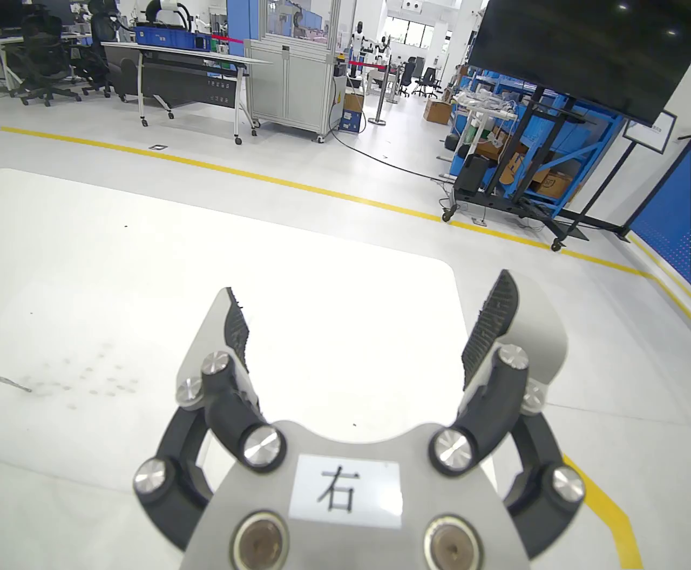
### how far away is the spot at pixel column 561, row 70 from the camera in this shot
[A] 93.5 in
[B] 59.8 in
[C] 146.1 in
B

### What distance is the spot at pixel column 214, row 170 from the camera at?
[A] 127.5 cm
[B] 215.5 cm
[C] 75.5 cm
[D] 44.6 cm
B

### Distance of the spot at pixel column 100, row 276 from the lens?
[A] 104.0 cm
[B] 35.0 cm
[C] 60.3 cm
B

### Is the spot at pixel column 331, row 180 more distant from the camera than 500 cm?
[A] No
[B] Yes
A

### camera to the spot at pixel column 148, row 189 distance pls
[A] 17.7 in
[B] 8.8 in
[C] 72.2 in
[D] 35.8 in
C

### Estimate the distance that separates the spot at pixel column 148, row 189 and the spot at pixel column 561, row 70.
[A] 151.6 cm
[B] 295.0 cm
B

